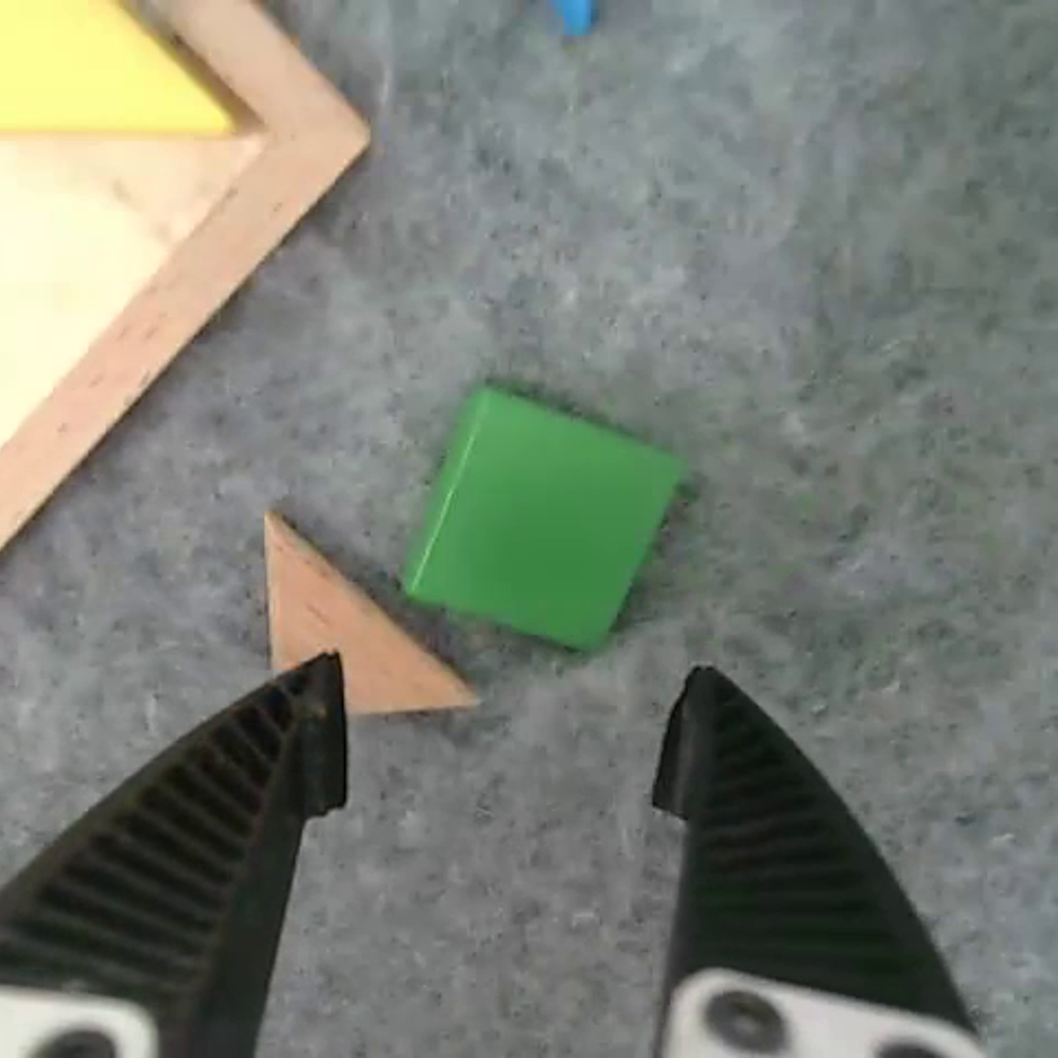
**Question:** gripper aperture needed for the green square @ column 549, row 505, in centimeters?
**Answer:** 3.6 centimeters

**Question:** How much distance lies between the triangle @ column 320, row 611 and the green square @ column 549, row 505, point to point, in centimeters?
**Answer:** 4.1 centimeters

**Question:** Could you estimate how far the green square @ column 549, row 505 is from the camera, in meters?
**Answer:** 0.158 meters

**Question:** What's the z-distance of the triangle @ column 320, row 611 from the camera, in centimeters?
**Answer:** 16.6 centimeters

